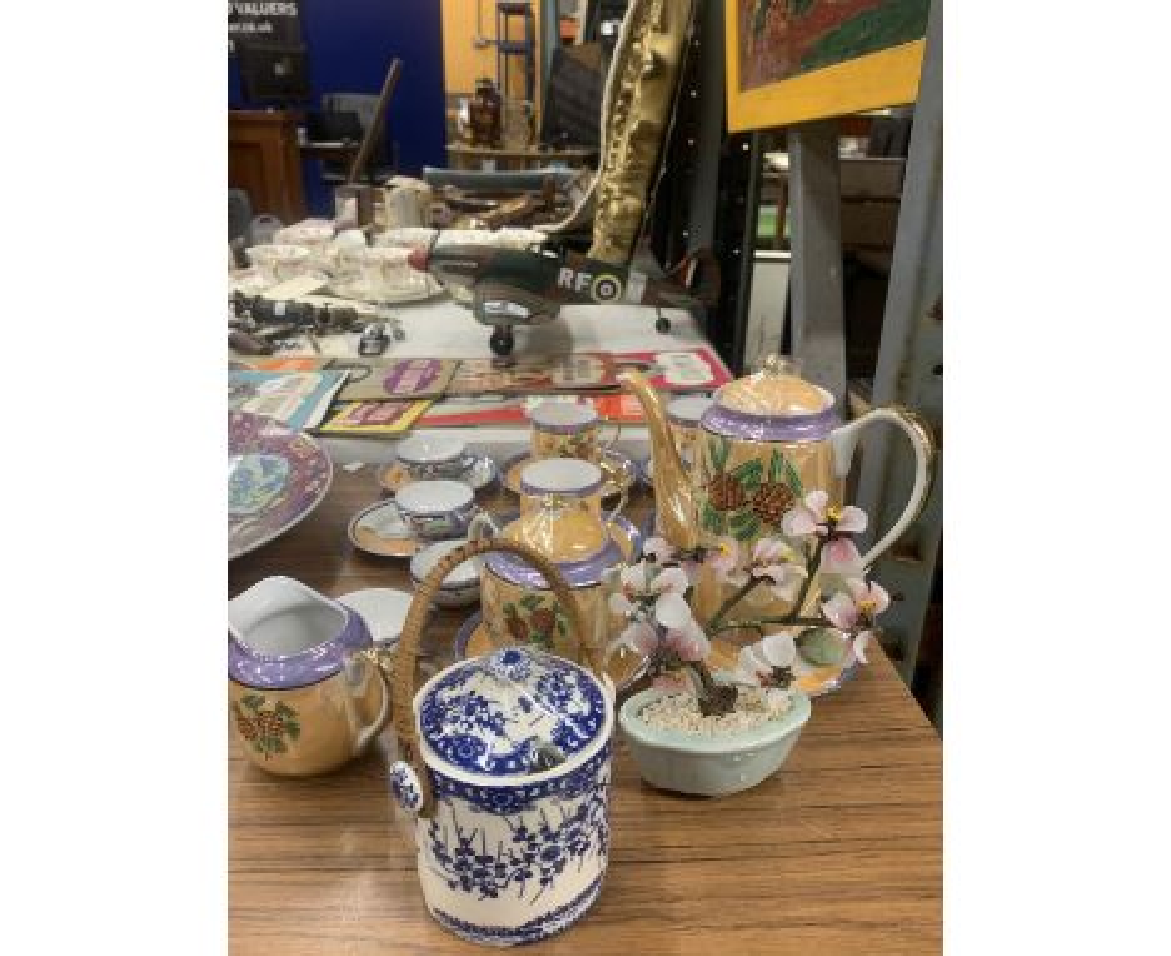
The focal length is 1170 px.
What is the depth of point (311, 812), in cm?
62.4
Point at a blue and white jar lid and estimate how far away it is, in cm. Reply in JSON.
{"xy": [511, 717], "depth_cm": 54.2}
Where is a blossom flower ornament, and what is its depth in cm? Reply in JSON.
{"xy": [749, 574], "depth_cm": 59.6}
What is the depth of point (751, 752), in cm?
61.8
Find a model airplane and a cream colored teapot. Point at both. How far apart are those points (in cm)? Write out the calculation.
Model airplane: pixel (559, 284), depth ~ 134.0 cm
Cream colored teapot: pixel (764, 461), depth ~ 67.7 cm
Offset across the image ~ 25.0 cm
Depth offset = 134.0 - 67.7 = 66.3 cm
Straight-line distance = sqrt(offset across the image**2 + depth offset**2) = sqrt(25.0**2 + 66.3**2) = 70.9 cm
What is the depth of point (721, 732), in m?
0.623
